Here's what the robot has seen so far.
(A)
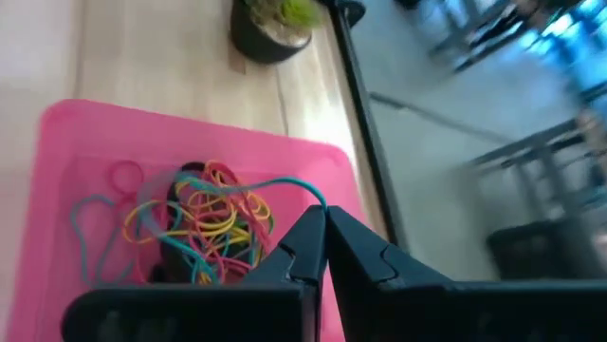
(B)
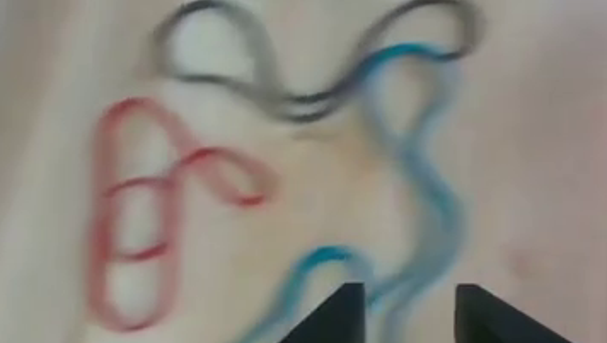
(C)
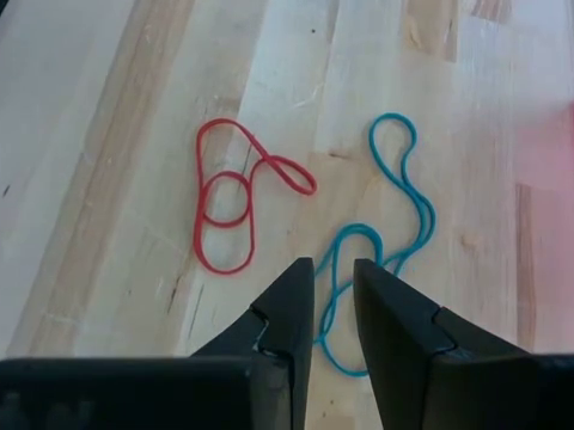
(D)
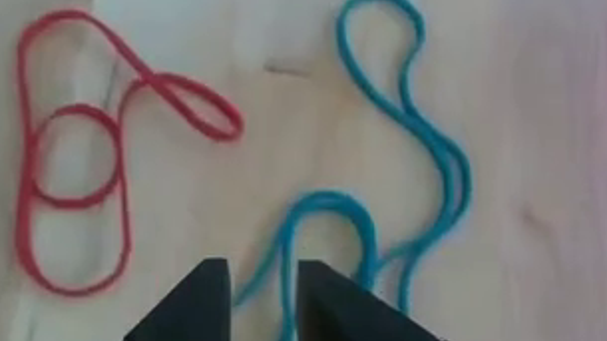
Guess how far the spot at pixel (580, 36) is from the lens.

About 0.24 m.

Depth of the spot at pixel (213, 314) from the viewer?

About 0.08 m.

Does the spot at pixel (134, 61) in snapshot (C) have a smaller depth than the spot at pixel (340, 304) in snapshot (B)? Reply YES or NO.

NO.

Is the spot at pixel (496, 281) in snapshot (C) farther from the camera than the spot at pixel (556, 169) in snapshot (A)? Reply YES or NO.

NO.

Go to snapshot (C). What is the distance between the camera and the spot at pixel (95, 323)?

About 0.18 m.

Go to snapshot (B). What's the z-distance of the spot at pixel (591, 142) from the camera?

About 0.20 m.

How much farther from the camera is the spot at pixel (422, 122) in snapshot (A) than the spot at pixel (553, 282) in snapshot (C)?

2.24 m.

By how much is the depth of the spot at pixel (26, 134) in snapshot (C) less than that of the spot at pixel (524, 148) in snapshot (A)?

2.47 m.

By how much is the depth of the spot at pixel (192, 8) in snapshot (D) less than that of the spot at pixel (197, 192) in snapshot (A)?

0.05 m.

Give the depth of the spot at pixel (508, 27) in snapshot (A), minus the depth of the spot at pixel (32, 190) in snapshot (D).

2.61 m.

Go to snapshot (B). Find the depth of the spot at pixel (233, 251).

About 0.20 m.

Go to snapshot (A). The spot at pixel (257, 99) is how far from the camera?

About 0.37 m.

